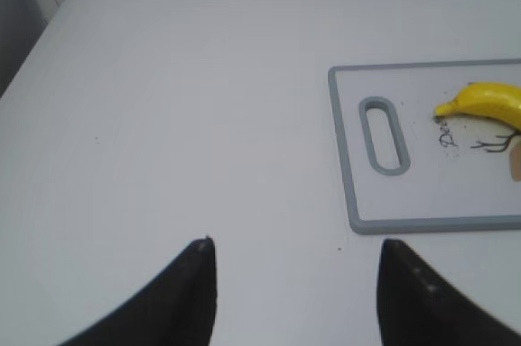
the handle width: 39 millimeters
